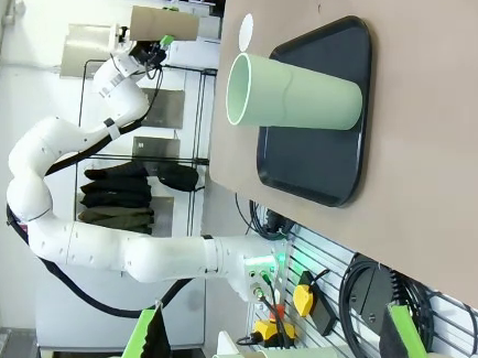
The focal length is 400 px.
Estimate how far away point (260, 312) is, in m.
1.043
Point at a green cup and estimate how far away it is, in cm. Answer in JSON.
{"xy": [270, 91], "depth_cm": 43.3}
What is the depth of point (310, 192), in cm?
61.4
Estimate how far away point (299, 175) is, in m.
0.653
